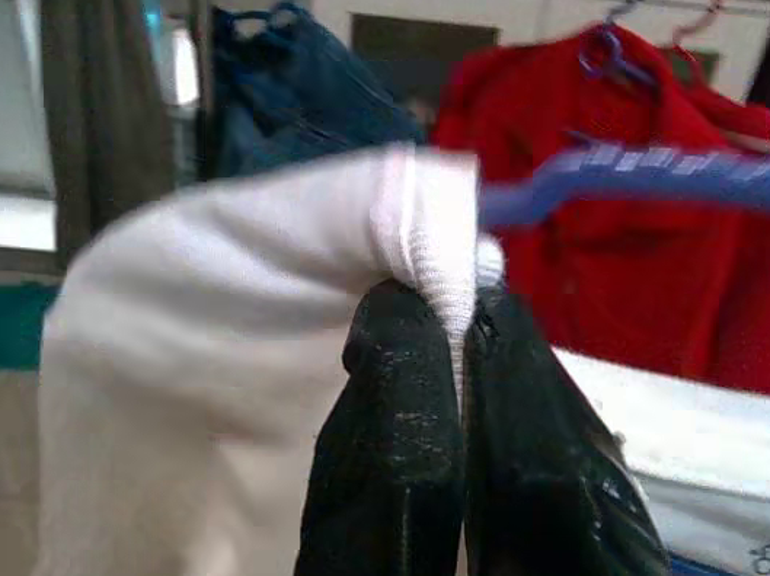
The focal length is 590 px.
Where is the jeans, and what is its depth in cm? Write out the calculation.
Position in the image: (300, 99)
Edges: (315, 21), (321, 156)
Span in the image = sqrt((321 - 315)**2 + (156 - 21)**2) = 135 px
Actual span ~ 11.2 cm
Distance from the camera = focal length * actual span / span in the image = 590 * 11.2 / 135 = 48.9 cm
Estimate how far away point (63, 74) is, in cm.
105.8
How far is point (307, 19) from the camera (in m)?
0.485
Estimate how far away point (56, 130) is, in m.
1.110
